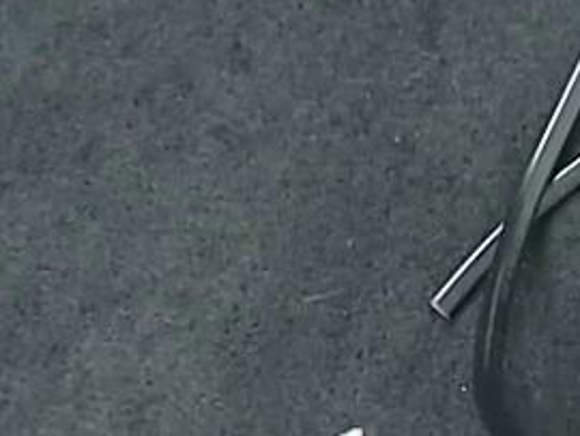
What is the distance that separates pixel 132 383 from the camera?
0.18 meters

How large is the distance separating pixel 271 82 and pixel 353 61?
1.6cm

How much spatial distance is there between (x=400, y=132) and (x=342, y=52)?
0.061 feet

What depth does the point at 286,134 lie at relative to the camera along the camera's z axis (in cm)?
18.5

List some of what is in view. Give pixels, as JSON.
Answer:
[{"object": "black cord", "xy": [490, 381]}]

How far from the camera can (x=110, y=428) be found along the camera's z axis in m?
0.17

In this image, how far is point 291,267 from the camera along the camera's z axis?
0.588ft

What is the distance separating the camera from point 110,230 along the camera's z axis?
0.601ft

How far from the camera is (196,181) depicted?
184mm

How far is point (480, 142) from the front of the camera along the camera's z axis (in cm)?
18.2

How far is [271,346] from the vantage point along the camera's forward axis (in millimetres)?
176

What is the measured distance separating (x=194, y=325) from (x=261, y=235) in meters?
0.02

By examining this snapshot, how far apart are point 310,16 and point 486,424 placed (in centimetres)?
8.3

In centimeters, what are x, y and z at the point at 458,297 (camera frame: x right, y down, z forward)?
(3.0, 1.4, 17.5)

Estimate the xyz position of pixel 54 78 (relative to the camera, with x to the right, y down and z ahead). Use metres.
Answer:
(-0.042, -0.025, 0.190)
